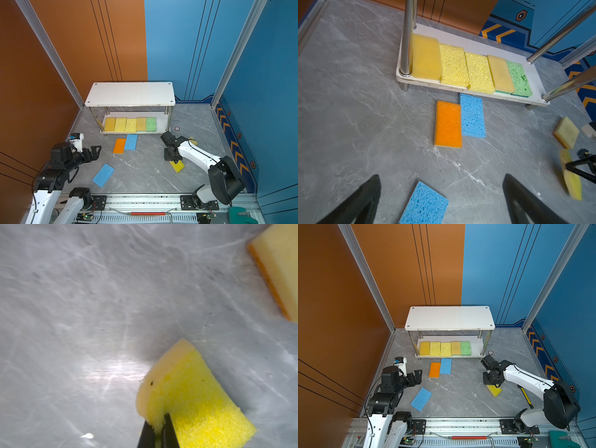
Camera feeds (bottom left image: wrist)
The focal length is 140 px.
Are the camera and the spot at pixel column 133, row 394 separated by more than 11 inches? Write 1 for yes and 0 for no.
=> 0
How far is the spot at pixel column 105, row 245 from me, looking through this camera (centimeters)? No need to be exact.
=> around 12 centimeters
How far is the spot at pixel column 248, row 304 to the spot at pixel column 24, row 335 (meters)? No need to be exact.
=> around 0.20 meters
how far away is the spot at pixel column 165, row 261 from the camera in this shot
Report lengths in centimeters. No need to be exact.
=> around 11 centimeters
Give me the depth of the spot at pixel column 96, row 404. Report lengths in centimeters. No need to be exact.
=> around 15 centimeters
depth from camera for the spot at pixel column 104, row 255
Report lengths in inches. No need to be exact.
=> around 5 inches
